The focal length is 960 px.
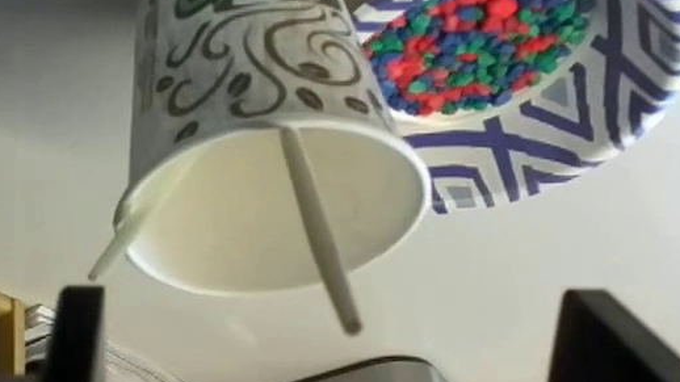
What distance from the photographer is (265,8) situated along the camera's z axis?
0.893 feet

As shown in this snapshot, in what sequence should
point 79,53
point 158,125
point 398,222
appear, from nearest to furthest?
point 158,125, point 398,222, point 79,53

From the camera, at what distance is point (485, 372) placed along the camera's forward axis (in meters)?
0.665

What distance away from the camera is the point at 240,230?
299 mm

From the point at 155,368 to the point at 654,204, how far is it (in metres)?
0.291

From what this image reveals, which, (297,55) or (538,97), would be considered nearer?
(297,55)

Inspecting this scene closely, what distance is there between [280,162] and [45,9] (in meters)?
0.111

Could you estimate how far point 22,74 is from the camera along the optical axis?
35.4 centimetres

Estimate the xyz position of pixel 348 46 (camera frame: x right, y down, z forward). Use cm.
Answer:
(0.1, -4.0, 27.8)

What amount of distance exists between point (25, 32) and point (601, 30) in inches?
8.59

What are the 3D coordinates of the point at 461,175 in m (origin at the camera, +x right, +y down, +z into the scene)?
(0.050, -0.006, 0.430)

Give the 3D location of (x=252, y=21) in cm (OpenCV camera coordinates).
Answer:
(-2.4, -4.7, 26.7)

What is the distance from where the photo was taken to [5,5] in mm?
326

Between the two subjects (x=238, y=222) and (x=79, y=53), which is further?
(x=79, y=53)

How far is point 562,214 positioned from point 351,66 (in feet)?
0.878

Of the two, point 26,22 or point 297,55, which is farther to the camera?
point 26,22

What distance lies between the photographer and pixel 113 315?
20.49 inches

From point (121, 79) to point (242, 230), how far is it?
0.104m

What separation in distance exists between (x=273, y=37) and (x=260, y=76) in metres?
0.016

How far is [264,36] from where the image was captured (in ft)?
0.865

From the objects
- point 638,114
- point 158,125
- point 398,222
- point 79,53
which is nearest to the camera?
point 158,125

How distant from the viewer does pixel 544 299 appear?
0.589m

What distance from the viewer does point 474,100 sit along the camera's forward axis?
425 millimetres
